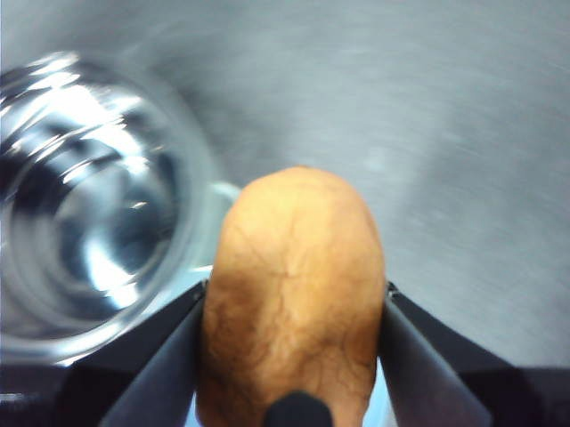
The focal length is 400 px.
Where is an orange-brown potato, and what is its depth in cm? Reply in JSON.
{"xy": [296, 291], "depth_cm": 9.7}
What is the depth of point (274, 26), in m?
0.48
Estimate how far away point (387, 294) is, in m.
0.12
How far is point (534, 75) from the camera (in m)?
0.45
